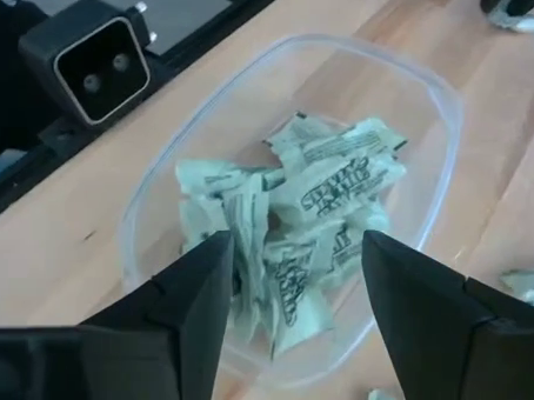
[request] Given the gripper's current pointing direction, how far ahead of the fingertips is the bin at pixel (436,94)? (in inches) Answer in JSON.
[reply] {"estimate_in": 5.4}
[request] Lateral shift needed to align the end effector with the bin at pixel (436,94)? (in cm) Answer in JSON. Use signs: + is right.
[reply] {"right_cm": 8.9}
